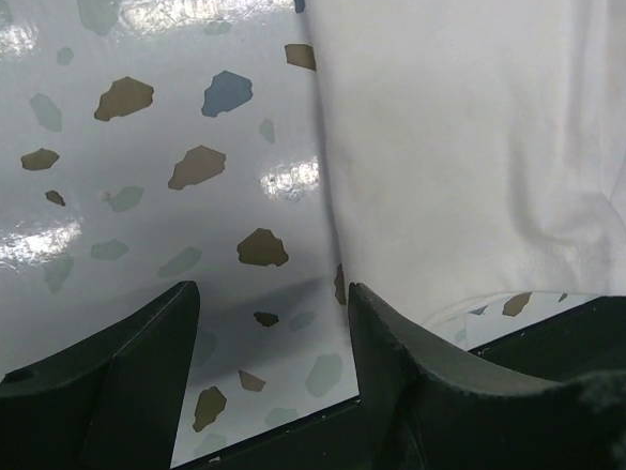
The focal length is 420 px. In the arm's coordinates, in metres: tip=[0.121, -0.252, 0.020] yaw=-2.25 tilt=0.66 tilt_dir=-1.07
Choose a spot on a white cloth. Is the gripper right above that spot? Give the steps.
White cloth: pixel (474, 80)
Going straight down, the gripper lands at: (264, 279)
Offset right in the image ≈ 0.087 m
Offset up in the image ≈ 0.075 m
Image right, in the arm's axes = (cos(yaw), sin(yaw)) = (cos(-2.25), sin(-2.25)) = (-0.628, -0.778)
Image up, in the arm's axes = (-sin(yaw), cos(yaw)) = (0.778, -0.628)
Move = offset right × image right + offset up × image up = 0.087 × (-0.628, -0.778) + 0.075 × (0.778, -0.628) = (0.004, -0.115) m
New position = tip + move = (0.121, -0.252) + (0.004, -0.115) = (0.125, -0.367) m
Length of the move = √(0.004² + (-0.115)²) = 0.115 m
Lined up (within 0.02 m)? 0.115 ≥ 0.02, so no
